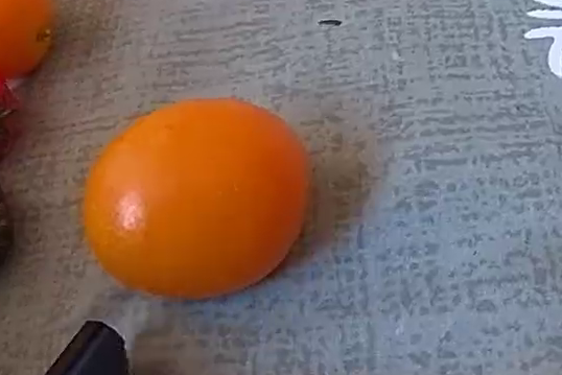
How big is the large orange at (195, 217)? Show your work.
Real span ≈ 3.6 cm
Edge pixels: (195, 99), (195, 297)
Apparent span = 297 - 99 = 198 px
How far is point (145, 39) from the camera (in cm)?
16.7
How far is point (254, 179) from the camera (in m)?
0.109
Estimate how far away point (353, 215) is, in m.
0.130
